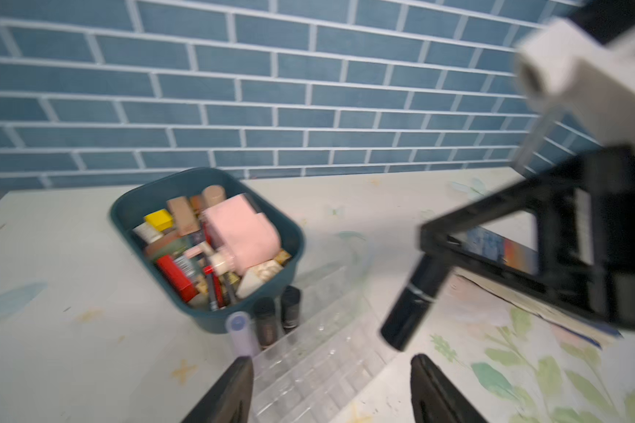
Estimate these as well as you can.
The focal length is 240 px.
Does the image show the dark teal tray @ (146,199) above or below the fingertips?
above

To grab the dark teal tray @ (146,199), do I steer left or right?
left

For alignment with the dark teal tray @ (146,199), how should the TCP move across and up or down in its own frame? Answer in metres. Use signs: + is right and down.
[-0.275, 0.050]

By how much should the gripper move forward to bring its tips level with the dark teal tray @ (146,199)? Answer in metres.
0.276

